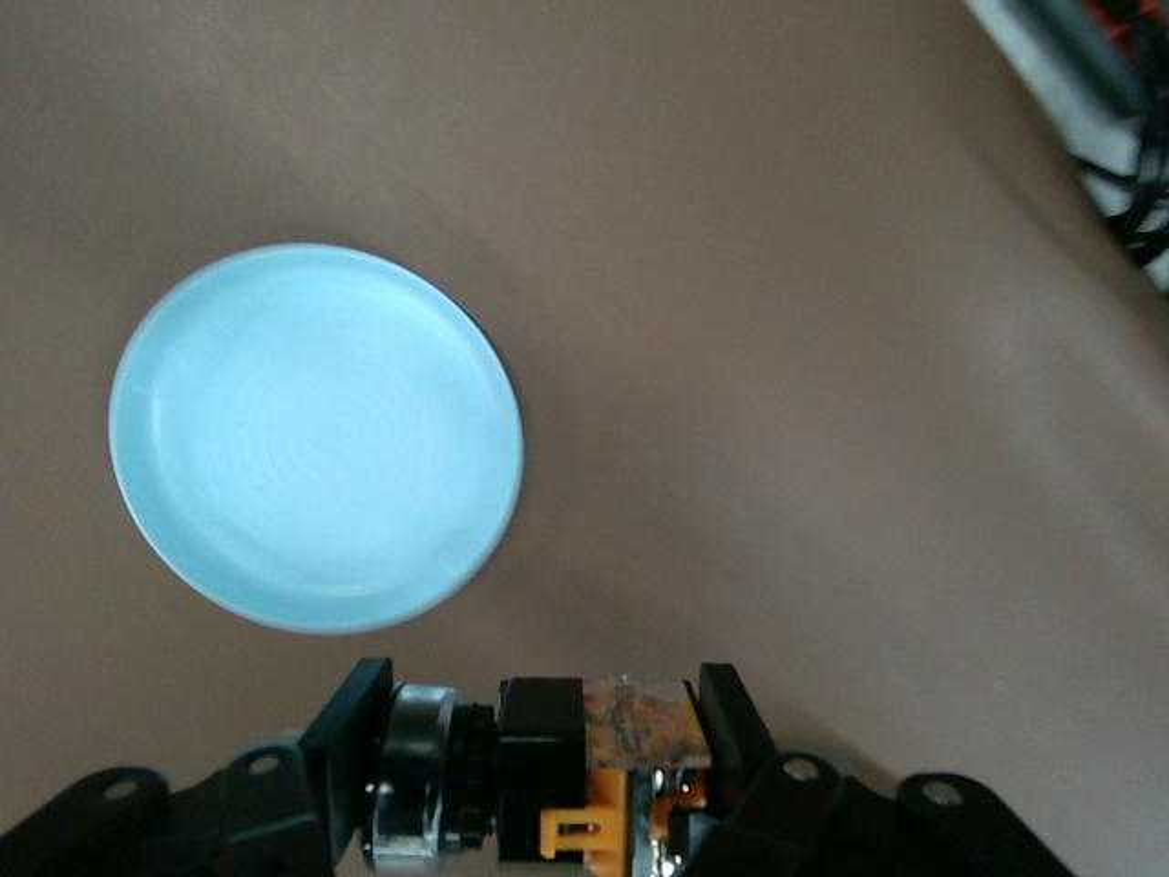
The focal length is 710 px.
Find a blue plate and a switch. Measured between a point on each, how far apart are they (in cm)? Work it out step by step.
Blue plate: pixel (313, 441), depth ≈ 34.1 cm
Switch: pixel (612, 750), depth ≈ 13.2 cm
Offset across the image ≈ 15.0 cm
Depth offset = 34.1 − 13.2 = 20.9 cm
Straight-line distance = √(offset across the image² + depth offset²) = √(15.0² + 20.9²) = 25.7 cm
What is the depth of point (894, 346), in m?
0.378
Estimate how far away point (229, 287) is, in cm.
31.3
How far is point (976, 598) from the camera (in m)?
0.421
